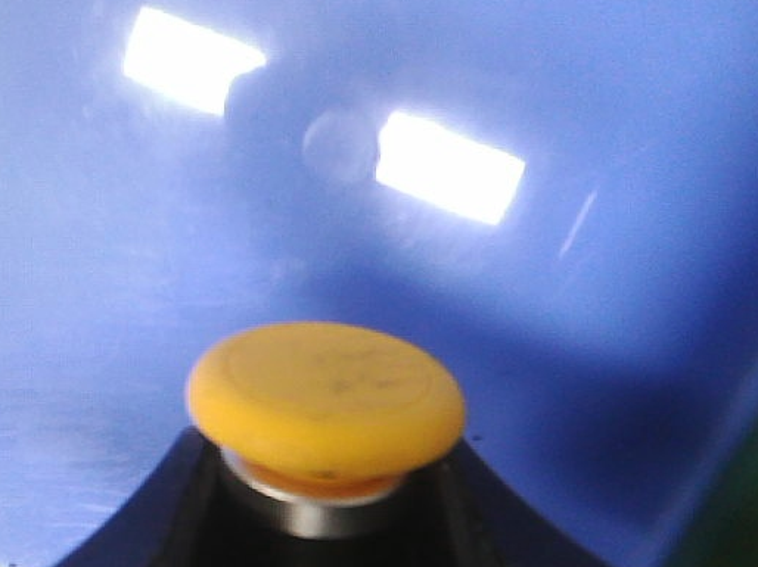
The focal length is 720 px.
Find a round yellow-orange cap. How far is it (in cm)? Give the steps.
Pixel: (319, 401)
Edge pixels: (187, 393), (463, 412)
Size in the image = sqrt((463 - 187)^2 + (412 - 393)^2) = 277 px
Physical size: about 3.9 cm
Distance = focal length * physical size / size in the image = 720 * 3.9 / 277 = 10.1 cm
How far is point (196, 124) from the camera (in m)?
0.141
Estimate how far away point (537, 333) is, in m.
0.151
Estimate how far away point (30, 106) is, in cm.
14.0
